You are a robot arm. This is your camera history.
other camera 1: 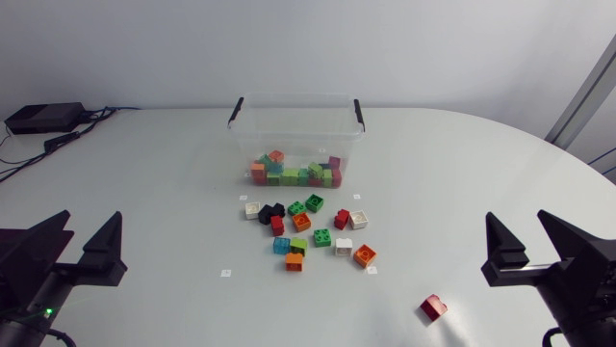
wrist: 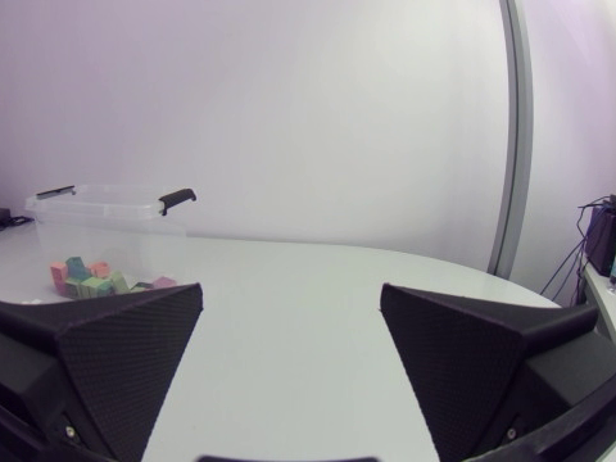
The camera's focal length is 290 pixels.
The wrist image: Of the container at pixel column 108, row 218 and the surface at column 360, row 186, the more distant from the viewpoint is the surface at column 360, row 186.
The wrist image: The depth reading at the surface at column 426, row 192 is 813 millimeters.
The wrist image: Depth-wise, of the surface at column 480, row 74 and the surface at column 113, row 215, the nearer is the surface at column 113, row 215.
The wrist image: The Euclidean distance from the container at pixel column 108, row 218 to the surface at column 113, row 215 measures 12 millimeters.
